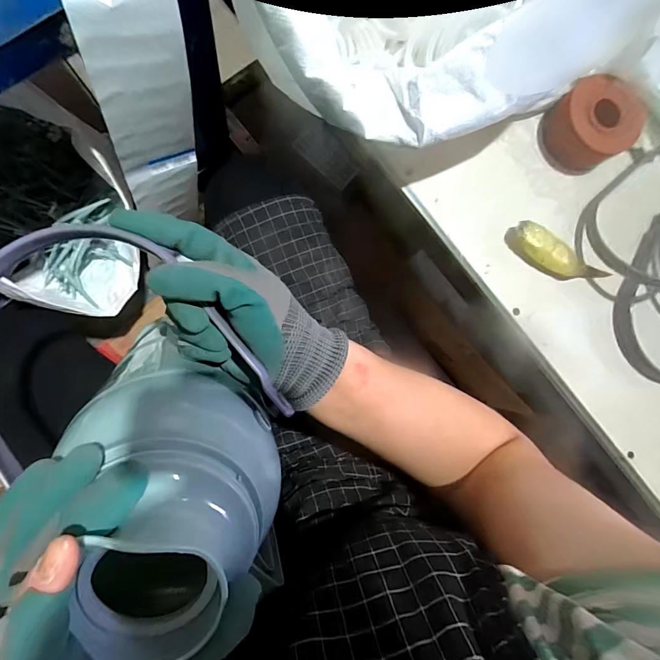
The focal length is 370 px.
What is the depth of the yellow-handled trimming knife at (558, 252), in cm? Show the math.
Opposite edges: (522, 221), (602, 278)
Physical size across the line of sight ≈ 12.5 cm
Size in the image = √((602 - 522)² + (278 - 221)²) = 98 px
Distance = focal length × physical size / size in the image = 370 × 12.5 / 98 = 47.2 cm
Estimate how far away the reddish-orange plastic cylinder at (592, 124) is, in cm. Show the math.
Opposite edges: (550, 165), (632, 88)
Physical size across the line of sight ≈ 14.2 cm
Size in the image = √((632 - 550)² + (165 - 88)²) = 112 px
Distance = focal length × physical size / size in the image = 370 × 14.2 / 112 = 46.9 cm
